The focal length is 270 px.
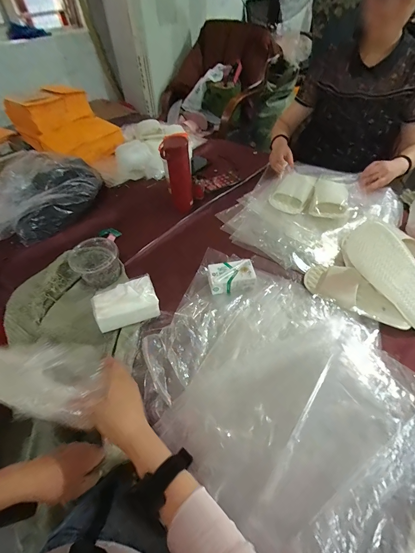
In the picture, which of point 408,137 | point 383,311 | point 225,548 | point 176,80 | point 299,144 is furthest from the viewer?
point 176,80

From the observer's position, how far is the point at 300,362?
1.648 feet

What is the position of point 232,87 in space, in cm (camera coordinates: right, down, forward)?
(14.4, -107.8, 156.7)

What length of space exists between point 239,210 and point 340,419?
61.9cm

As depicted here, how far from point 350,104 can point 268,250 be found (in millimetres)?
637

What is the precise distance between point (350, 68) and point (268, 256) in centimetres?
72.0

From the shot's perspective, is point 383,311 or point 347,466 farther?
point 383,311

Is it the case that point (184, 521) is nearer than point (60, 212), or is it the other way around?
point (184, 521)

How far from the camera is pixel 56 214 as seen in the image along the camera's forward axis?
0.758 m

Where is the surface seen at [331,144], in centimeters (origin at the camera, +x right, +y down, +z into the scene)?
(45.5, -48.7, 100.8)

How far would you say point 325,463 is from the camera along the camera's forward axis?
1.425 feet

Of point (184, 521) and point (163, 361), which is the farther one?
point (163, 361)

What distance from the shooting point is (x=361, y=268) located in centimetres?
60.7

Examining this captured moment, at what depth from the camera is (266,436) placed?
45.0cm

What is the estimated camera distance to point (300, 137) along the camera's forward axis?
1120 millimetres

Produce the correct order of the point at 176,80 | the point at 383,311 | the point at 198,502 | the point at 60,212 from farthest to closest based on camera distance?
the point at 176,80, the point at 60,212, the point at 383,311, the point at 198,502

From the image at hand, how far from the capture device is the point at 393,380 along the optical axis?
1.638 feet

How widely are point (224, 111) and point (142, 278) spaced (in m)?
1.336

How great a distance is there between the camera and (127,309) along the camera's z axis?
57.5cm

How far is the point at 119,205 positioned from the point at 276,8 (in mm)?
1732

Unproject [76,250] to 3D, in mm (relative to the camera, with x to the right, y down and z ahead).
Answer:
(-317, -63, 662)

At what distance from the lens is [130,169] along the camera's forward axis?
103.8cm

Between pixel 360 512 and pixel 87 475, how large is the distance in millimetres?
384
